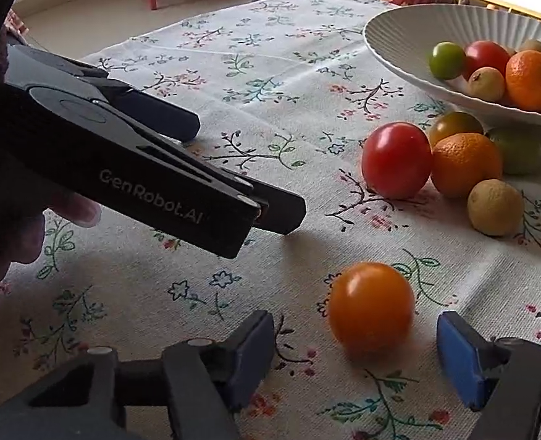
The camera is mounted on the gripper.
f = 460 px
Measured from the camera, point <425, 120> sits behind point <108, 236> by 67 mm.
A string stretched from point <358, 119> to point <425, 120> would measure 43 mm.
From the camera's viewpoint, the farther of point <375, 70> and point <8, 173> is point <375, 70>.
The straight-line distance between point <19, 142> and point <375, 70> is 273 mm.
The Euclidean distance from point <141, 167> to point <8, 173> measures 50 mm.
The range from the camera to point <19, 142> is 124 mm.
